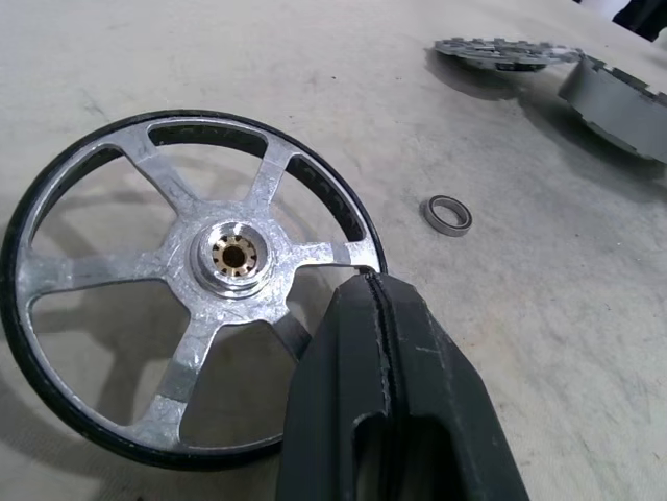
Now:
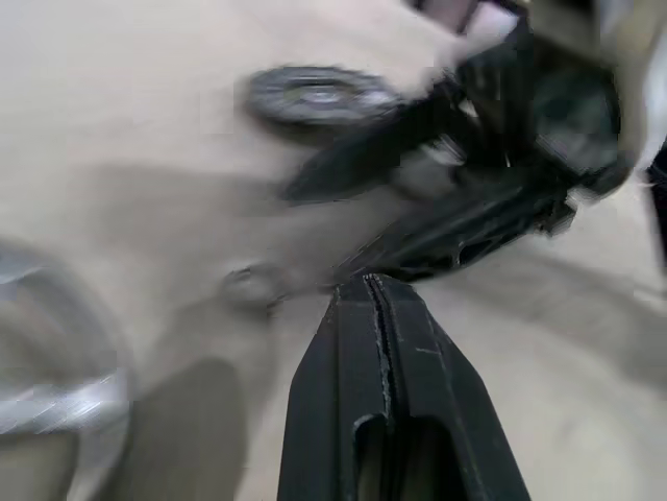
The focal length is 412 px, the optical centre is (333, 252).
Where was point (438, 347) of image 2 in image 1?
on the gripper
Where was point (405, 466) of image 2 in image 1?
on the gripper
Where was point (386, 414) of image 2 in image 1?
on the gripper
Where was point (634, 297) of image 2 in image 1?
out of view
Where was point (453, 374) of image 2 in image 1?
on the gripper
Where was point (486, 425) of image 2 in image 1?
on the gripper
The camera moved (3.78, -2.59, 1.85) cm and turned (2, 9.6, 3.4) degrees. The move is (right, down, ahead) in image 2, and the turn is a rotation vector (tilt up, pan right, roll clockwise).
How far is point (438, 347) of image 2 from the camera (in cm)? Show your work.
In image 1: it moves with the camera, so can't triangulate
Depth by eye ≈ 6.8 cm
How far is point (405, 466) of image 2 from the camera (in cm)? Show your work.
In image 1: it moves with the camera, so can't triangulate
Depth by eye ≈ 6.0 cm
